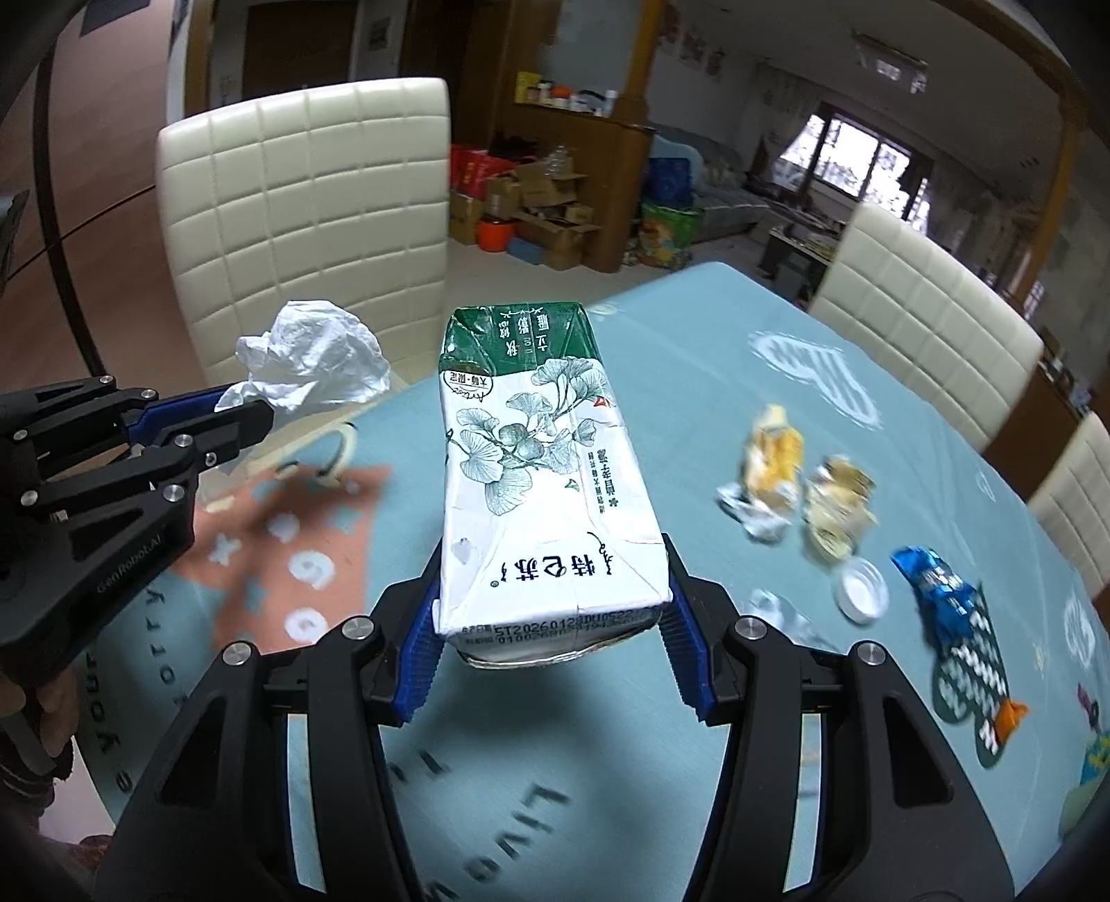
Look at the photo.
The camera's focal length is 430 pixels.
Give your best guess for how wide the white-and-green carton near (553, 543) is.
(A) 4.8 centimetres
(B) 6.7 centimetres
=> A
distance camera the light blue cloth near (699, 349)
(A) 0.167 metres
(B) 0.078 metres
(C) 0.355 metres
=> C
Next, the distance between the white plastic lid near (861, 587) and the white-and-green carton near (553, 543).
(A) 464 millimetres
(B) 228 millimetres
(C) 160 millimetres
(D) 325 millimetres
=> B
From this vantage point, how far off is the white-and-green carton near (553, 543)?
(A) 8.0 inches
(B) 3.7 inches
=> B
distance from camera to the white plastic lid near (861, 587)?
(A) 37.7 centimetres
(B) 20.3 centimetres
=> B
